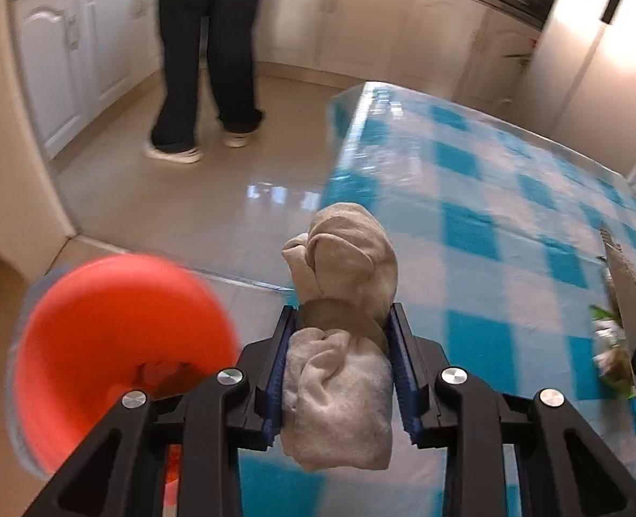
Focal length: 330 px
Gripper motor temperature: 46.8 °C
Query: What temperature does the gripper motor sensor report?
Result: 46.8 °C
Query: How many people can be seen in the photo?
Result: There is one person.
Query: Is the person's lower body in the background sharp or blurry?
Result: Blurry
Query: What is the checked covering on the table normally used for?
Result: Protecting or decorating a table
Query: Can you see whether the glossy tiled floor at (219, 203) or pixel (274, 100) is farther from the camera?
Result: pixel (274, 100)
